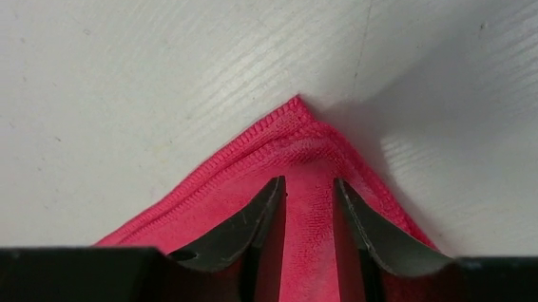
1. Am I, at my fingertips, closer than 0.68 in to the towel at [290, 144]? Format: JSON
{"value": false}
